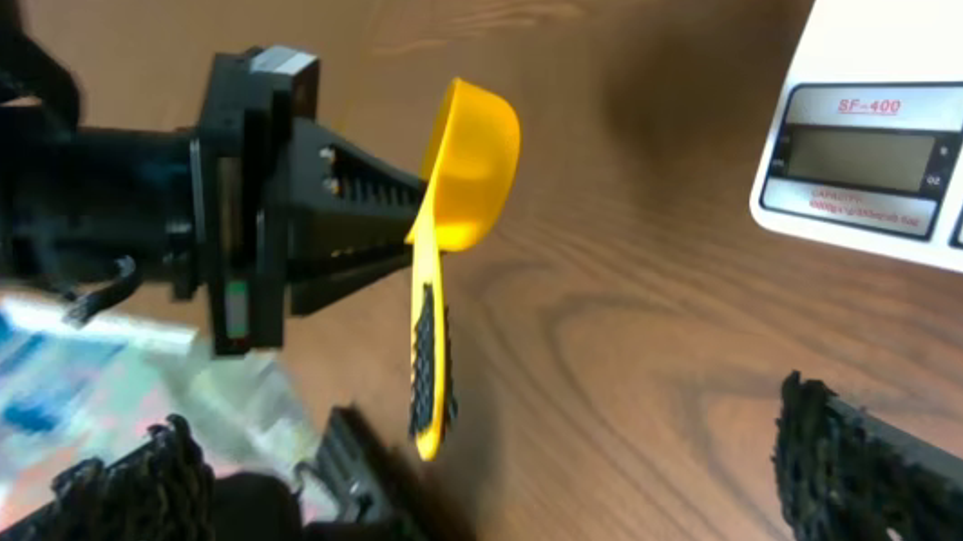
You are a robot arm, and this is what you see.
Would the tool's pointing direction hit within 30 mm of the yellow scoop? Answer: Yes
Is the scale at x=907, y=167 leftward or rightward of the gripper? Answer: Right
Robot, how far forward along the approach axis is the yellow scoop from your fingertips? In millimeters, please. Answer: 124 mm
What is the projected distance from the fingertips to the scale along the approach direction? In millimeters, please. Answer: 130 mm
